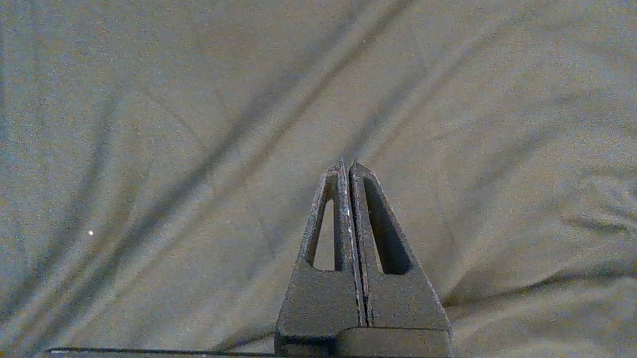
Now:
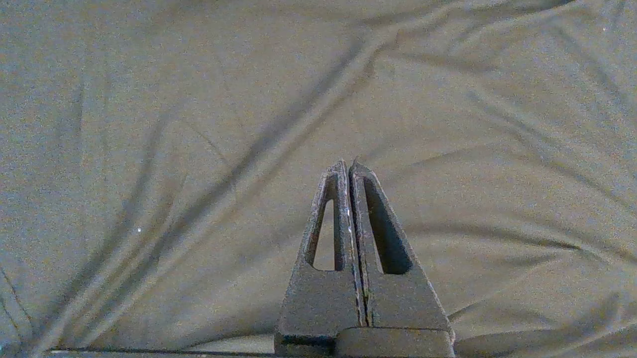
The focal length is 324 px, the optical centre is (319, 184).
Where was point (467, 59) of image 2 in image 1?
[503, 12]
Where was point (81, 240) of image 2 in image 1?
[16, 248]
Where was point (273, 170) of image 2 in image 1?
[263, 154]
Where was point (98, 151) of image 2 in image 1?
[32, 134]
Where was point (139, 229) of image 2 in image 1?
[91, 232]
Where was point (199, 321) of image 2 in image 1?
[177, 342]
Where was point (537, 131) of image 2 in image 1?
[587, 101]
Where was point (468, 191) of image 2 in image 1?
[503, 176]
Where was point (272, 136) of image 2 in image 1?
[260, 111]
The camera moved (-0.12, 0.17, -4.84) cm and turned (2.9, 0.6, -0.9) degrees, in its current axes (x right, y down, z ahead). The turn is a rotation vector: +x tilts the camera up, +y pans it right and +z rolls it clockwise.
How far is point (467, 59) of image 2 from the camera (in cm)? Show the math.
Same point in image 1: (503, 12)
Lens distortion: small
Corrected for the turn = (503, 12) rotated by (-2.9, -0.6, 0.9) degrees = (497, 36)
Shift in x = 497 - 467 = 30 px
Pixels from centre = 497 - 319 = 178 px
Depth = (focal length * move right - pixels from centre * move ahead) / shift = (324 * (-0.12) - 178 * (-4.84)) / 30 = (-38.88 - (-861.52)) / 30 = 822.64 / 30 = 27.4 cm
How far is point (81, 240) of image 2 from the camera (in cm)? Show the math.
Same point in image 1: (16, 248)
Lens distortion: small
Corrected for the turn = (16, 248) rotated by (-2.9, -0.6, 0.9) degrees = (5, 261)
Shift in x = 5 - 81 = -76 px
Pixels from centre = 5 - 319 = -314 px
Depth = (focal length * move right - pixels from centre * move ahead) / shift = (324 * (-0.12) - (-314) * (-4.84)) / (-76) = (-38.88 - 1519.76) / (-76) = -1558.64 / (-76) = 20.5 cm
